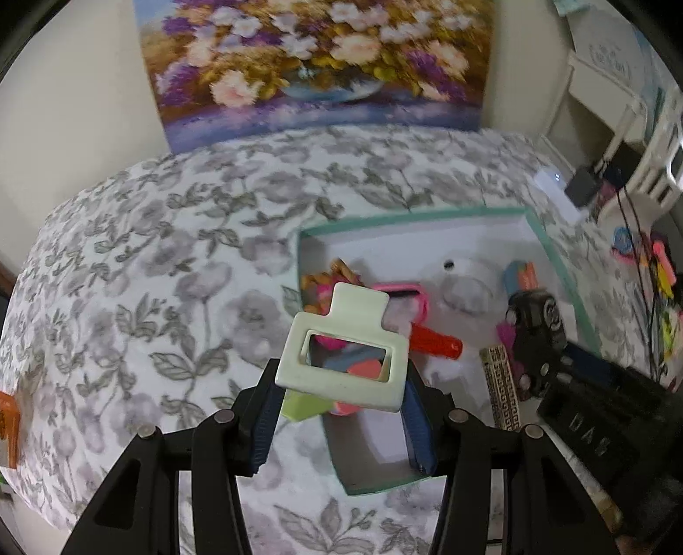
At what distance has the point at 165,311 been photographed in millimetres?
242

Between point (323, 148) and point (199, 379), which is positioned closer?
point (199, 379)

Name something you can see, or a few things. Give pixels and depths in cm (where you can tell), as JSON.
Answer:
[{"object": "car", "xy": [536, 328], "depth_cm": 12.8}, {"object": "green-rimmed white box", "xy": [558, 254]}, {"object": "flower painting", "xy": [321, 61]}]

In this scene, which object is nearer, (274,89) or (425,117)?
(274,89)

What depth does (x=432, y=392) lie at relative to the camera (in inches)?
3.56

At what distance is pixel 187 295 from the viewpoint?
0.252 metres

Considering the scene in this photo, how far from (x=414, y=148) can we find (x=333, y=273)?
0.280m

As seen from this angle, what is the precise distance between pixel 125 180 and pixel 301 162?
377 millimetres

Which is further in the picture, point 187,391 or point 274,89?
point 274,89

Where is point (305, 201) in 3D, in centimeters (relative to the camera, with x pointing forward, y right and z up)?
(31.5, -4.3, 9.3)

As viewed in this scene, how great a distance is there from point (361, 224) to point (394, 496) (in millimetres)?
251

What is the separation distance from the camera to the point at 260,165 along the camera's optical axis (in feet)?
1.174

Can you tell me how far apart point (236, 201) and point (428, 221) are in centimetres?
23.5

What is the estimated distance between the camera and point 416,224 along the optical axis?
0.913ft

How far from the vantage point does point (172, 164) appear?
390mm

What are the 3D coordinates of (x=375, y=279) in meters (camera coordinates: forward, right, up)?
(0.257, 0.032, -0.001)

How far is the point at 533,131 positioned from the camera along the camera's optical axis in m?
0.492

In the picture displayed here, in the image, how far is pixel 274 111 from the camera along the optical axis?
0.387 m
